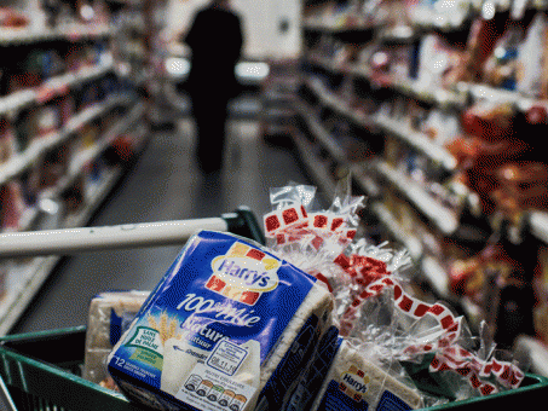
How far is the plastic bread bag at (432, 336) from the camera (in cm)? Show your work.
Edges: (346, 257), (516, 387)
Physical size: about 31.3 cm
Apparent size = sqrt((516 - 346)^2 + (387 - 257)^2) = 214 px
Focal length: about 700 px
Depth = focal length * physical size / apparent size = 700 * 31.3 / 214 = 102.4 cm
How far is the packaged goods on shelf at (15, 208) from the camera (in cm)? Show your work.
Edges: (14, 179), (14, 230)
Physical size: about 28.1 cm
Apparent size = 230 - 179 = 51 px
Depth = focal length * physical size / apparent size = 700 * 28.1 / 51 = 385.7 cm
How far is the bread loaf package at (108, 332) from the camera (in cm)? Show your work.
Edges: (125, 291), (93, 383)
Physical size: about 14.9 cm
Apparent size = sqrt((125 - 93)^2 + (383 - 291)^2) = 97 px
Depth = focal length * physical size / apparent size = 700 * 14.9 / 97 = 107.5 cm
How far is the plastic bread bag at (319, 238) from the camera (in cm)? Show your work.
Edges: (349, 194), (333, 292)
Physical size: about 14.4 cm
Apparent size = sqrt((349 - 333)^2 + (292 - 194)^2) = 99 px
Depth = focal length * physical size / apparent size = 700 * 14.4 / 99 = 101.8 cm
